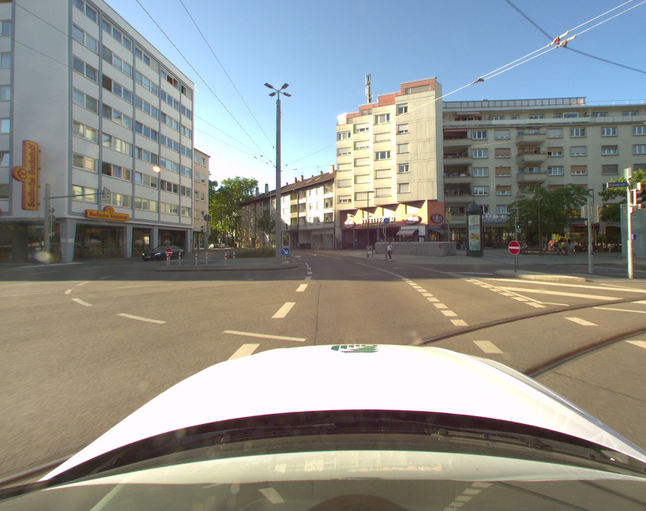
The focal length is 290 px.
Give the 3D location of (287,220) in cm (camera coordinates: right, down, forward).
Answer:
(-756, -794, 6488)

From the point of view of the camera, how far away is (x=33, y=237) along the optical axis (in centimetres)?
2826

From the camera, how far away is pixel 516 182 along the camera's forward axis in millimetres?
38454

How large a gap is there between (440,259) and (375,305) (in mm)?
21721

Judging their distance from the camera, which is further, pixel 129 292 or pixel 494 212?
pixel 494 212

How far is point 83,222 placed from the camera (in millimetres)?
28238

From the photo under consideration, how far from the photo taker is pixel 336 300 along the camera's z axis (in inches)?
306

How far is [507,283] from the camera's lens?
1000 cm

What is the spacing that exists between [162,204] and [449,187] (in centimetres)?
3936

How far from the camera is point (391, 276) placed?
13.4 metres

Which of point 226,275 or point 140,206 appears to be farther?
point 140,206

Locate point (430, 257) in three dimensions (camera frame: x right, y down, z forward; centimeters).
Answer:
(1148, 18, 2925)

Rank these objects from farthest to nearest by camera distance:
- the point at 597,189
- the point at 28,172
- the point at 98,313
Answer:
1. the point at 597,189
2. the point at 28,172
3. the point at 98,313

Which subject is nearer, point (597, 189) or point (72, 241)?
point (72, 241)

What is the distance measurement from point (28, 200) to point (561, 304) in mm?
35768

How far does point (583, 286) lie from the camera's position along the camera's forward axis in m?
9.09

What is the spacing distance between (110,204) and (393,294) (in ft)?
106

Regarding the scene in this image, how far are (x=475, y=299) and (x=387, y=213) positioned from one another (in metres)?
36.8

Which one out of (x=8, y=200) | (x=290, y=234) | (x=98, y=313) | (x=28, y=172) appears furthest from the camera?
(x=290, y=234)

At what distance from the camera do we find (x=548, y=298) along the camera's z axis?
7.40m

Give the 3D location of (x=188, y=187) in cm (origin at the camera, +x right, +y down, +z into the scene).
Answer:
(-1894, -968, 4234)

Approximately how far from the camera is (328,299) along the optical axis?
7887 mm

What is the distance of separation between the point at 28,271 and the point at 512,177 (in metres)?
51.7
